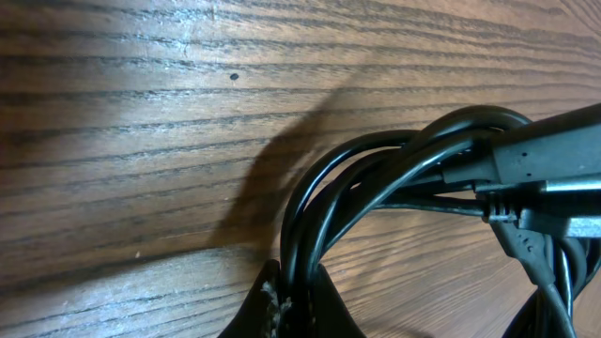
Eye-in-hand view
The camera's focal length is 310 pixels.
point column 360, row 95 distance from viewpoint: 12 centimeters.
point column 384, row 140 observed depth: 10 centimeters.
camera range to point column 202, row 229: 9 centimeters.
d(point column 568, row 218, point column 202, row 229): 10 centimeters.
point column 69, row 314 camera depth: 8 centimeters.
Euclidean distance point column 360, row 95 to point column 69, row 314: 11 centimeters.
depth to point column 316, row 209: 8 centimeters.
